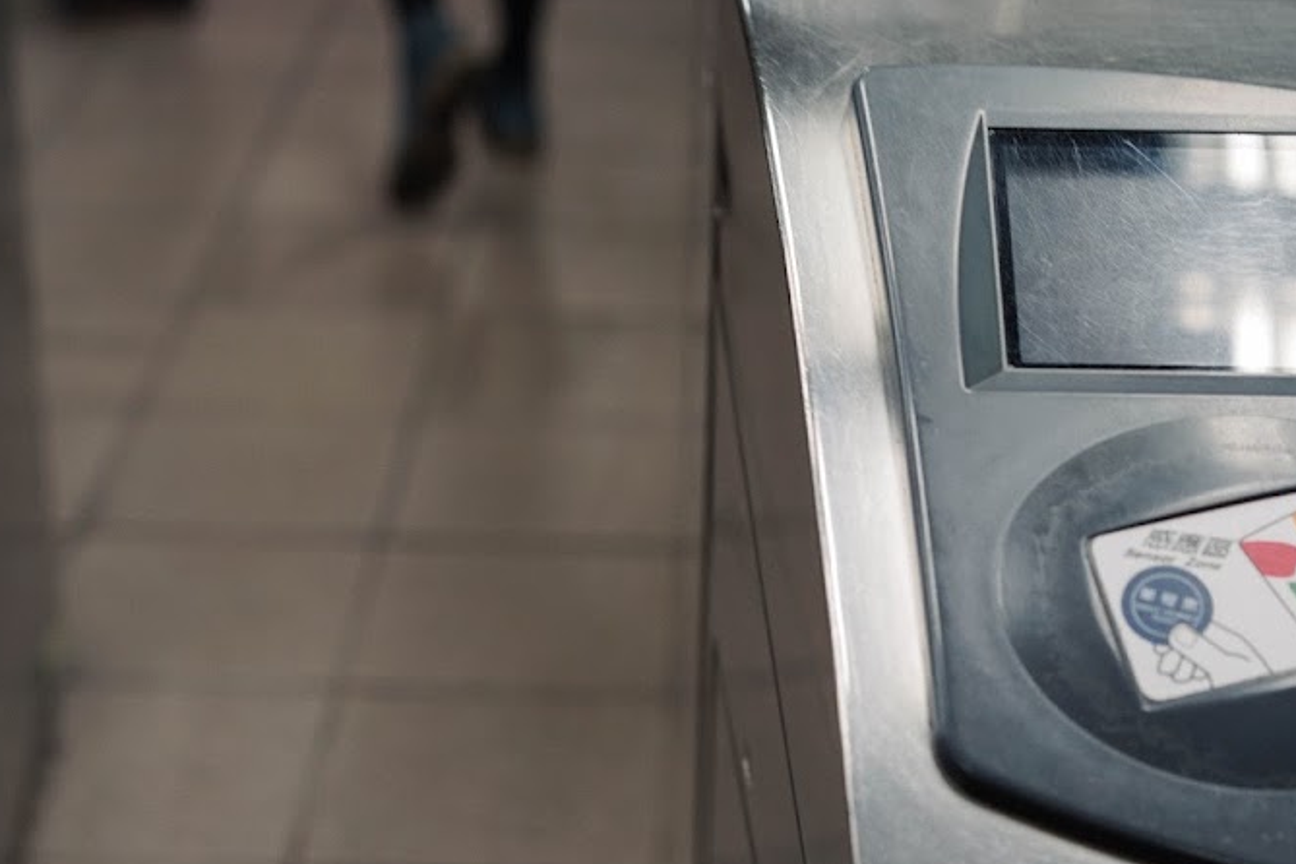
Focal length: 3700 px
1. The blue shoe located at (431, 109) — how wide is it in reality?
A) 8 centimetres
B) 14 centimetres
A
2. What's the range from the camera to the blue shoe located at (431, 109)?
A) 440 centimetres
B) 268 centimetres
A
